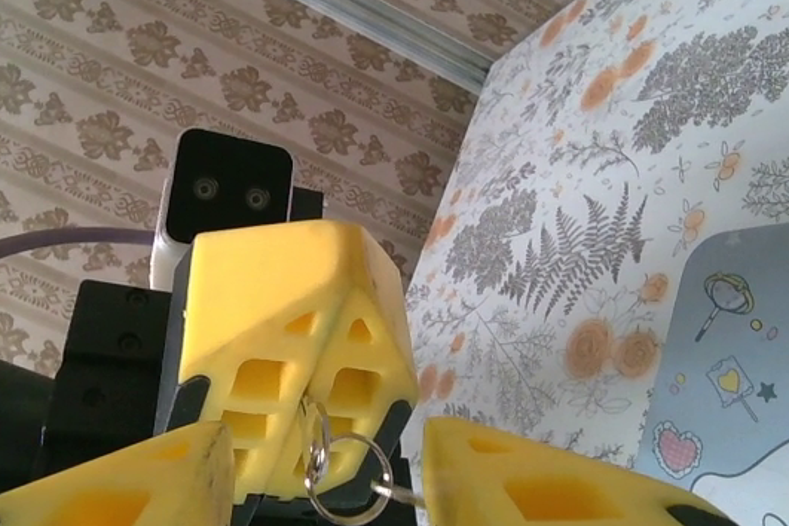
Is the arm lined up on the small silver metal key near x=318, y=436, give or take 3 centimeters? yes
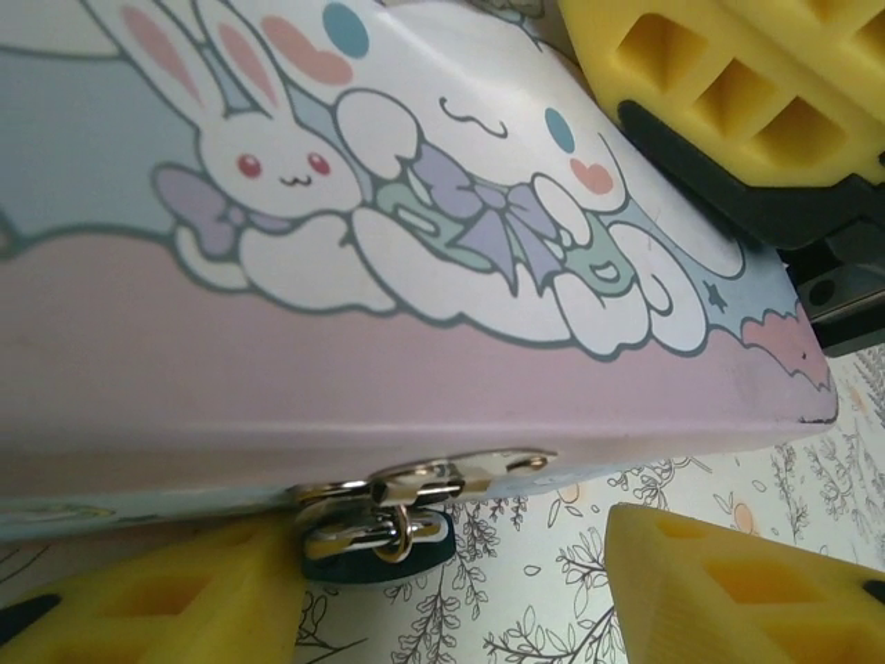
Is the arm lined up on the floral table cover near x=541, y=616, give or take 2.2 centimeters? no
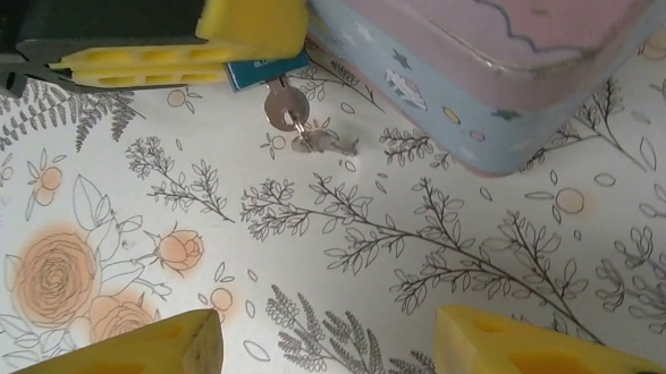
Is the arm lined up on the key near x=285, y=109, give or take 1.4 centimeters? no
